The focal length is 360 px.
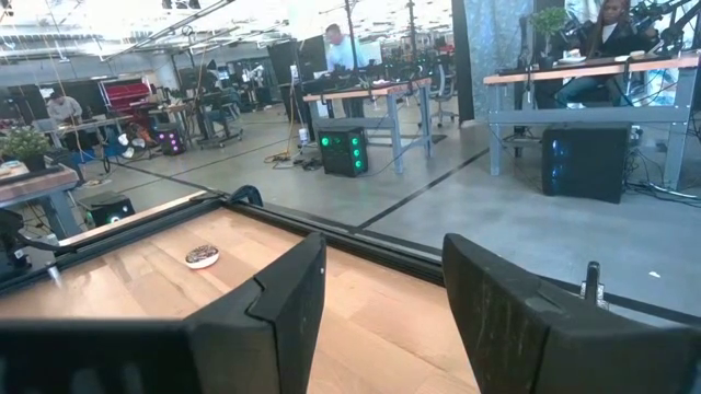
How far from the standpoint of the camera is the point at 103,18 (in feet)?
14.810

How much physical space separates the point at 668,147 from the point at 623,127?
0.401m

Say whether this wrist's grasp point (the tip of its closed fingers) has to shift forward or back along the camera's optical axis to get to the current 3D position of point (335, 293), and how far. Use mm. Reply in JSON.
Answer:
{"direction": "forward", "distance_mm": 314}

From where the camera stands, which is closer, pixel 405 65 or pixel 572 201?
pixel 572 201

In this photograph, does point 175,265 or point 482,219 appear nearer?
point 175,265

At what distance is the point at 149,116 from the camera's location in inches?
197.91

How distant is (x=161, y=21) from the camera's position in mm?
4780

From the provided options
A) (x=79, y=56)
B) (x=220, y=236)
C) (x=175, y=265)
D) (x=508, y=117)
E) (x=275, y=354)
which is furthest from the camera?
(x=79, y=56)

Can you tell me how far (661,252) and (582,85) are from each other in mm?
1483

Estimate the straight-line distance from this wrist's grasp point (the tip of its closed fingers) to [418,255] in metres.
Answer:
0.343

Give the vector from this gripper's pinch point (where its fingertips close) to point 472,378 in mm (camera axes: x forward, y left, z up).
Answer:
(174, -88, -129)

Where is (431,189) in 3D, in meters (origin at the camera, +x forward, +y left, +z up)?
(3.137, -0.716, 0.050)

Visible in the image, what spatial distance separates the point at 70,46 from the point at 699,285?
6267mm

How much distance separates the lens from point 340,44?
3.797 m

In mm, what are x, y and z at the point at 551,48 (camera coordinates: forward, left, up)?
(2714, -1556, 1134)

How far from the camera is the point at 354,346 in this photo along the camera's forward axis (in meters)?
0.338

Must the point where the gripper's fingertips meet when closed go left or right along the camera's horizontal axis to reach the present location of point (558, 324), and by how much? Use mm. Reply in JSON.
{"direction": "right", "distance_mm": 23}

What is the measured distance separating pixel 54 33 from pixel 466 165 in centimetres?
515.7

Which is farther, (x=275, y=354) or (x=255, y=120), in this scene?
(x=255, y=120)

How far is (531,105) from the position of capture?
297.8 centimetres

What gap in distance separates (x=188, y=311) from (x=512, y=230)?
2.221 metres

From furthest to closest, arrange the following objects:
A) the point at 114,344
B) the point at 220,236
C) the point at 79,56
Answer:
the point at 79,56 > the point at 220,236 > the point at 114,344

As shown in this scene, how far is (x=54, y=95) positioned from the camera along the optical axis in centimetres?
437.7

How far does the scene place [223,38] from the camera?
4.988m

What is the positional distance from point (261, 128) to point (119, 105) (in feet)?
6.283

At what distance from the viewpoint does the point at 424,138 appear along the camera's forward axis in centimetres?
418.0

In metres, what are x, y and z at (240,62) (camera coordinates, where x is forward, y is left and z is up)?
(5.067, 1.570, 1.902)
